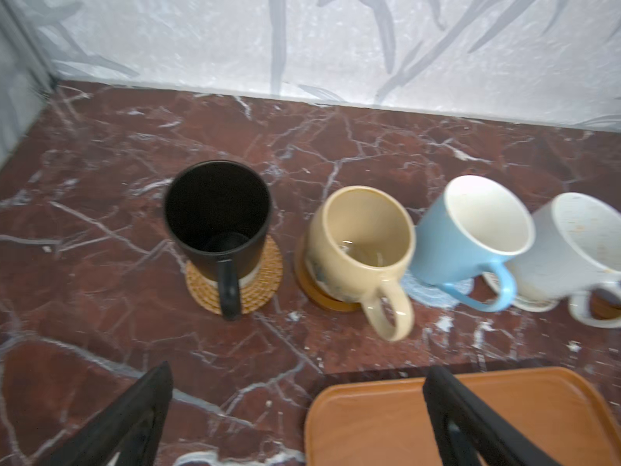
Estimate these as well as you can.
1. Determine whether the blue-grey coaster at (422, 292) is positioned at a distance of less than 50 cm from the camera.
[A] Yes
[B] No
A
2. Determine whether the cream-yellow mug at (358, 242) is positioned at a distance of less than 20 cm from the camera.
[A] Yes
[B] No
B
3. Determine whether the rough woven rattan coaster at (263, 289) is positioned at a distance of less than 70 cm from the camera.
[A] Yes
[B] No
A
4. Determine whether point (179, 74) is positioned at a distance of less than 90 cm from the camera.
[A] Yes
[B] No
A
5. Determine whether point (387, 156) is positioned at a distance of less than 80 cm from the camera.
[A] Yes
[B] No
A
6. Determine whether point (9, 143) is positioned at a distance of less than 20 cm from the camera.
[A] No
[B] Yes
A
